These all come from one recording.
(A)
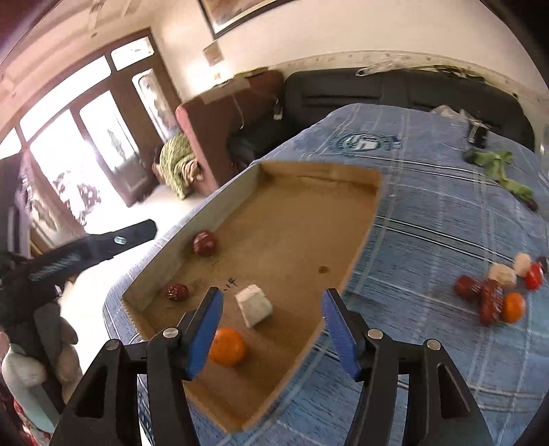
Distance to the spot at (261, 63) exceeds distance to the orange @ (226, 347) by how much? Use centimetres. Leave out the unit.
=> 138.2
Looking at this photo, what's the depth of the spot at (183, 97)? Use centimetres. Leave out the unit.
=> 261.0
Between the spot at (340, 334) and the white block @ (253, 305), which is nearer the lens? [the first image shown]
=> spot at (340, 334)
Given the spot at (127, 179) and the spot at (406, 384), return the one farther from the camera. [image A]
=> spot at (127, 179)
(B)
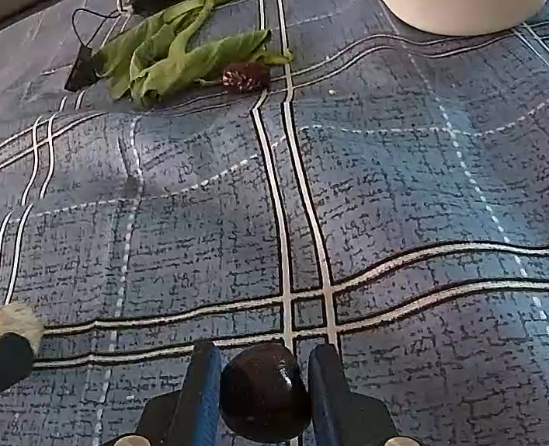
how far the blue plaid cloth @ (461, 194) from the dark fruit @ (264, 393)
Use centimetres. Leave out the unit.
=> 10.4
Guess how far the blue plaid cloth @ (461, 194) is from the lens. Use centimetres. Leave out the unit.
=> 16.6
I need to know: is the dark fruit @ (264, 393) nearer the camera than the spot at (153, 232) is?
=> Yes
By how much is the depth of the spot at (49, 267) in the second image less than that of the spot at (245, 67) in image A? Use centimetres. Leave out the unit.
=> 144.6
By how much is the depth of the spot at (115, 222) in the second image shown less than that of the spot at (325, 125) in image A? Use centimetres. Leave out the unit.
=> 25.4
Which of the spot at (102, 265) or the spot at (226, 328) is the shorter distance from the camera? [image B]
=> spot at (226, 328)
